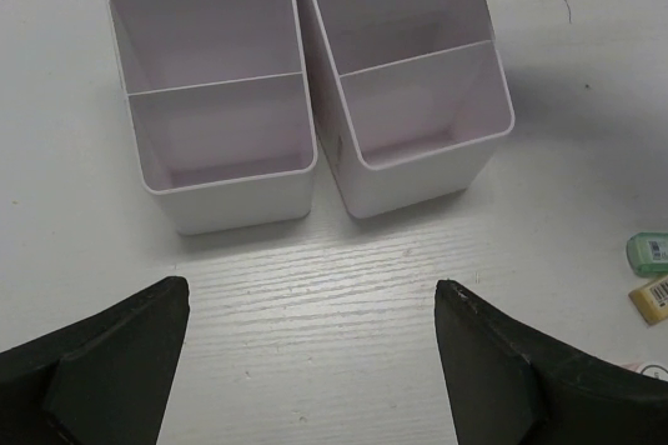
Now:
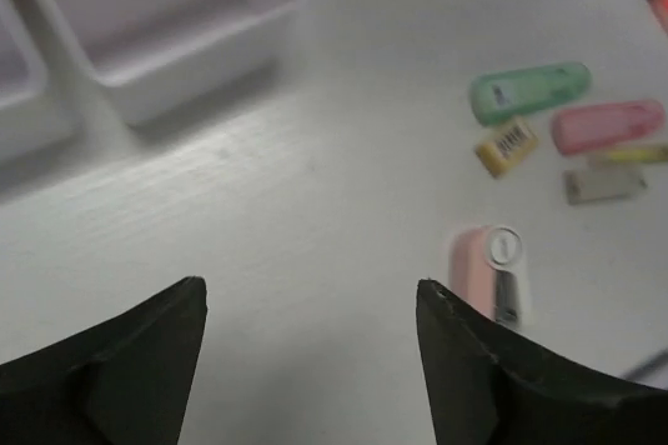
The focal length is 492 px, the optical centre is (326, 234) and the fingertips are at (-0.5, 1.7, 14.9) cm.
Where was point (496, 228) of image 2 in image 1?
[648, 364]
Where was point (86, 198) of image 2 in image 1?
[300, 262]
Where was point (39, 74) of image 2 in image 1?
[314, 159]
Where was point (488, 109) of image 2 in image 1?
[645, 261]
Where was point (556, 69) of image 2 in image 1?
out of view
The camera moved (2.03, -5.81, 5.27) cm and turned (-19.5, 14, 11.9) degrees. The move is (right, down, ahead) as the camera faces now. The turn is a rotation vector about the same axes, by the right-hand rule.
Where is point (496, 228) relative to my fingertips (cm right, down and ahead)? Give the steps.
Same point in image 1: (648, 364)
Lens distortion: small
With the camera's turn undone = (648, 364) rotated by (19.5, -14, -11.9) degrees = (496, 140)
Disparity in y = 140 - 228 = -88 px
Pixels from centre = 140 - 234 = -94 px
Depth = (focal length * move down - pixels from centre * move ahead) / disparity = (492 * (-5.81) - (-94) * 5.27) / (-88) = (-2858.52 - (-495.38)) / (-88) = -2363.14 / (-88) = 26.9 cm
Right of the camera = (x - centre x) * depth / focal length = (496 - 326) * 26.9 / 492 = 9.3 cm
Down from the camera = (y - centre y) * depth / focal length = (228 - 234) * 26.9 / 492 = -0.3 cm
From the fingertips = (right, down, depth) - fingertips = (9.3, -0.3, 26.9) - (-0.5, 1.7, 14.9) = (9.8, -2.0, 12.0) cm
Would closing now pinch that exact spot? no
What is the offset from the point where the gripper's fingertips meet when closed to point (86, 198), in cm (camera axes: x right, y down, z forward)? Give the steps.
Same point in image 1: (300, 262)
Lens distortion: small
With the camera's turn undone = (300, 262) rotated by (19.5, -14, -11.9) degrees = (160, 107)
Disparity in y = 107 - 198 = -91 px
Pixels from centre = 107 - 234 = -127 px
Depth = (focal length * move down - pixels from centre * move ahead) / disparity = (492 * (-5.81) - (-127) * 5.27) / (-91) = (-2858.52 - (-669.29)) / (-91) = -2189.23 / (-91) = 24.1 cm
Right of the camera = (x - centre x) * depth / focal length = (86 - 326) * 24.1 / 492 = -11.8 cm
Down from the camera = (y - centre y) * depth / focal length = (198 - 234) * 24.1 / 492 = -1.8 cm
From the fingertips = (right, down, depth) - fingertips = (-11.8, -1.8, 24.1) - (-0.5, 1.7, 14.9) = (-11.3, -3.5, 9.2) cm
Would closing now pinch that exact spot? no
